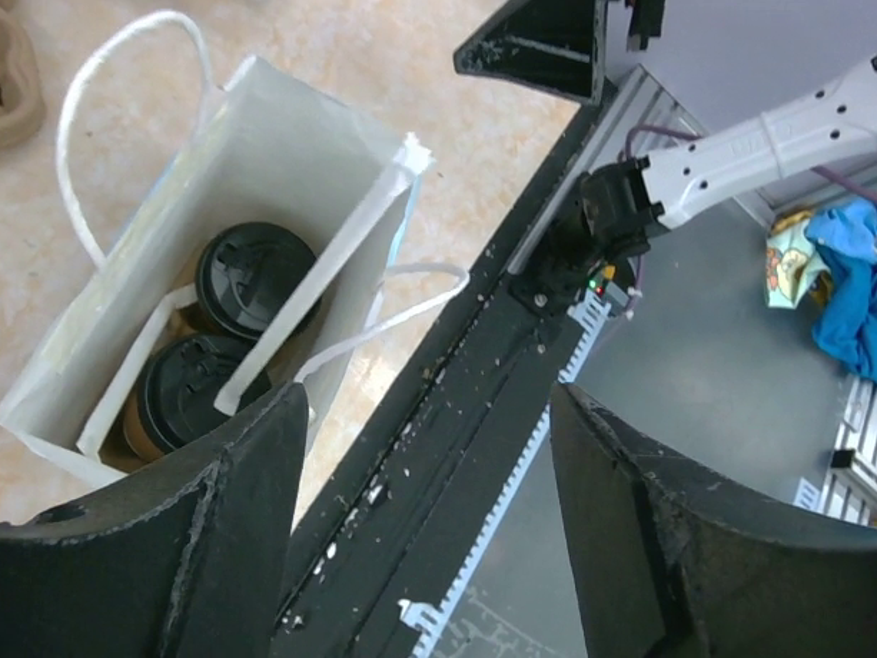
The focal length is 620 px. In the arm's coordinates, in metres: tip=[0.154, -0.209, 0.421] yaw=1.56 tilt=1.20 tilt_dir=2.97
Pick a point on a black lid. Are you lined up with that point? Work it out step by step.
Black lid: pixel (253, 265)
Spot straight below the gripper: (239, 473)
Gap right in the picture: about -0.015 m, ignoring height (the point only appears right of the landing spot because of the viewpoint)
Gap up in the picture: about 0.136 m
Picture right, in the arm's axes = (cos(yaw), sin(yaw)) = (cos(1.56), sin(1.56)) = (0.011, 1.000)
Picture up, in the arm's axes = (-sin(yaw), cos(yaw)) = (-1.000, 0.011)
Move = gap right * picture right + gap up * picture up = -0.015 * (0.011, 1.000) + 0.136 * (-1.000, 0.011) = (-0.136, -0.014) m
Goal = tip + move = (0.154, -0.209) + (-0.136, -0.014) = (0.018, -0.223) m
Length of the move = sqrt((-0.136)^2 + (-0.014)^2) = 0.137 m
Lined up (within 0.02 m)? 0.137 >= 0.02, so no
